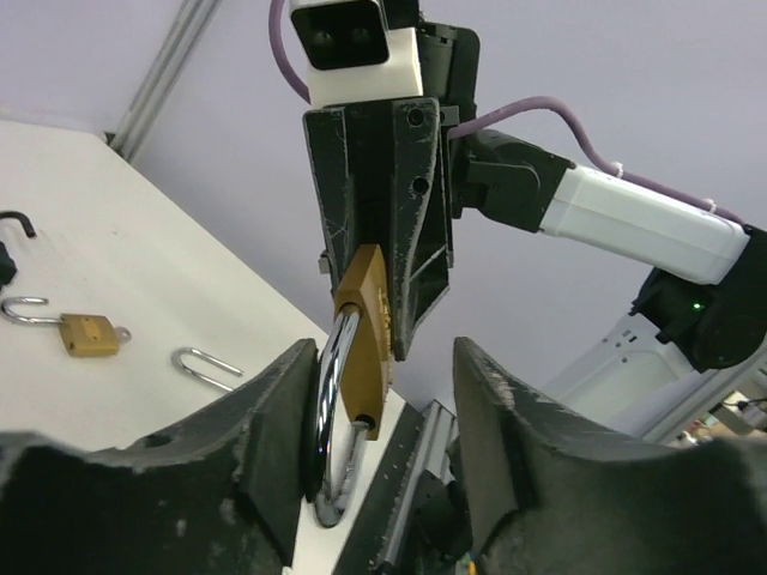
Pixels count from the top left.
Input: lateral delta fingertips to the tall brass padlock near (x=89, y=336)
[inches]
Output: left: 10.9
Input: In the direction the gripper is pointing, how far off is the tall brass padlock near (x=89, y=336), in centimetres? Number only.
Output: 16.1
